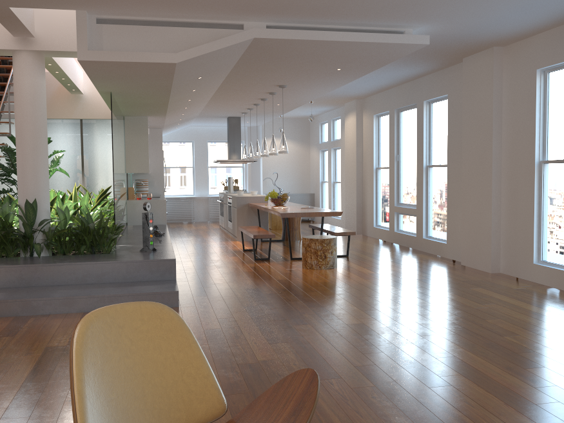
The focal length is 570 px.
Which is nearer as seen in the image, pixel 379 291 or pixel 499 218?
pixel 379 291

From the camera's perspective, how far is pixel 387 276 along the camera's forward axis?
6.79 m

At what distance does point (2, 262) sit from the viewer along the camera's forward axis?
18.8ft

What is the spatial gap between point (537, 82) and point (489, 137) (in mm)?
884

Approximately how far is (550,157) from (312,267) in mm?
3061

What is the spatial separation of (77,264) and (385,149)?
6.56 meters

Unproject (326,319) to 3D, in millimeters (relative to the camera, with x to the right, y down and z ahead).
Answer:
(375, 910, 4827)

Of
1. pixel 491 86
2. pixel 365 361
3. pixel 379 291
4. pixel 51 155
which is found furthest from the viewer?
pixel 51 155

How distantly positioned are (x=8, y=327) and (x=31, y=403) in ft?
5.97

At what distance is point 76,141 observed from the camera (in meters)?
10.3

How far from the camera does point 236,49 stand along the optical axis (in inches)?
225

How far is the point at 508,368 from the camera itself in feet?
11.8

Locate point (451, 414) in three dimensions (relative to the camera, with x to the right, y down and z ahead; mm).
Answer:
(856, 1027, 2900)

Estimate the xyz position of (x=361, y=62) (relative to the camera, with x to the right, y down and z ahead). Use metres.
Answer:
(0.94, -1.75, 6.73)

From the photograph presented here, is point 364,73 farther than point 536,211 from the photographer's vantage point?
Yes

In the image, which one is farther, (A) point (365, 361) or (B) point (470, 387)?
(A) point (365, 361)

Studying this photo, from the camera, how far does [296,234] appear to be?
10621 mm

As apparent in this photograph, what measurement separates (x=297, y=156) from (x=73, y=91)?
676cm

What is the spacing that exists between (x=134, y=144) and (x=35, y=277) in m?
4.68

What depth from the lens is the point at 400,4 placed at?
5.06m

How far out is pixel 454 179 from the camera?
8019mm

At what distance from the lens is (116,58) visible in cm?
517

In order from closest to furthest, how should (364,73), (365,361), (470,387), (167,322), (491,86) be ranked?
(167,322), (470,387), (365,361), (491,86), (364,73)
